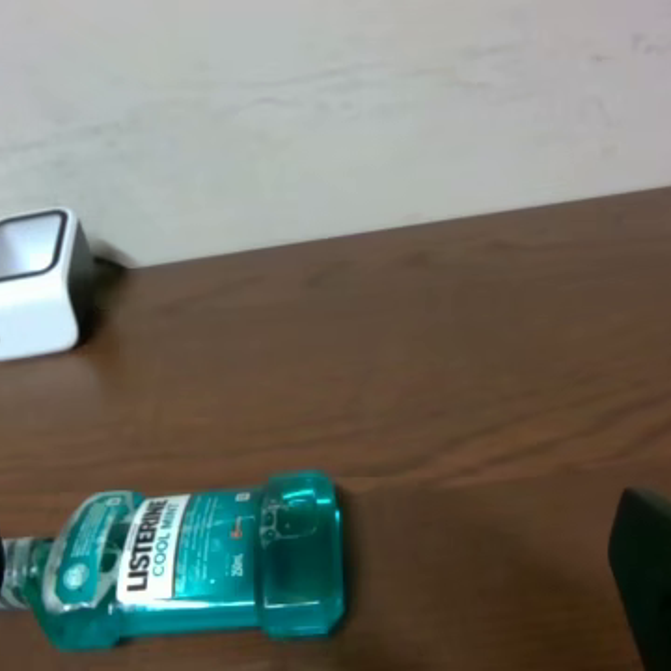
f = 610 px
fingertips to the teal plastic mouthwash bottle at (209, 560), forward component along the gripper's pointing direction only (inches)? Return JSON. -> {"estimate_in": 4.6}
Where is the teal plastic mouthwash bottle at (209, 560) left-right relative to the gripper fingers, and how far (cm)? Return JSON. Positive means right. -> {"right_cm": -3.5}
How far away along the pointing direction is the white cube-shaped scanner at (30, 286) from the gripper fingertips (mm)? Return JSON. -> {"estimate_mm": 369}
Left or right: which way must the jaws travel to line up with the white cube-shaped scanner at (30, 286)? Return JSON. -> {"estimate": "left"}
